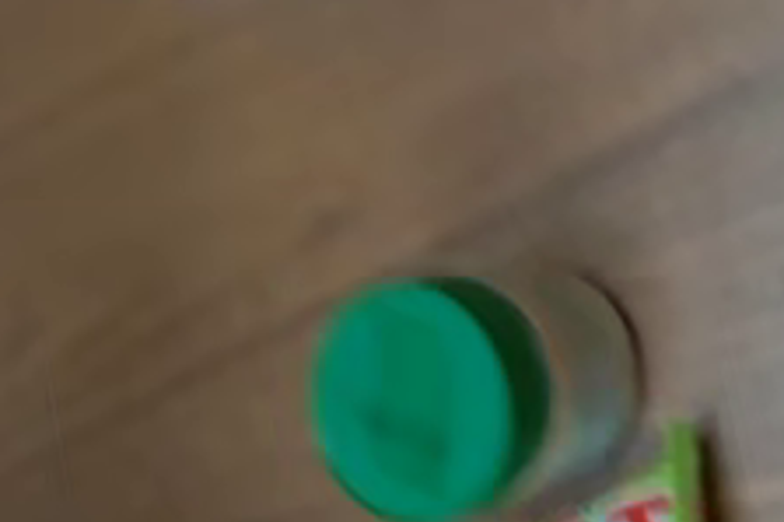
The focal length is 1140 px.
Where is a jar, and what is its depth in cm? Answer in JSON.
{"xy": [474, 362], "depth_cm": 29.2}
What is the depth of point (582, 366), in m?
0.322
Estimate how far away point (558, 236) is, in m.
0.373
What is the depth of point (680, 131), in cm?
35.1
